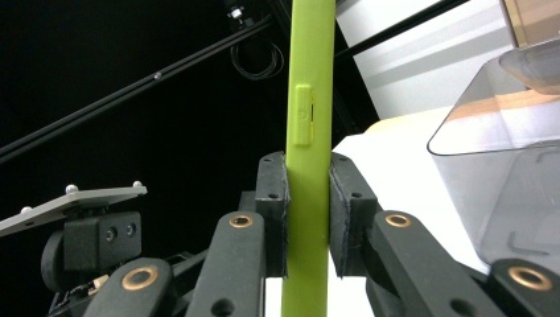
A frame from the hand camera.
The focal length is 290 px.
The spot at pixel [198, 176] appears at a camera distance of 125 cm.
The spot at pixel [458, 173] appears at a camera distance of 17 cm.
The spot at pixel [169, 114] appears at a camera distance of 119 cm.
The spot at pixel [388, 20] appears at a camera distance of 134 cm.
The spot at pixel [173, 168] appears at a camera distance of 119 cm.
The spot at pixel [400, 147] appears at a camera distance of 43 cm.
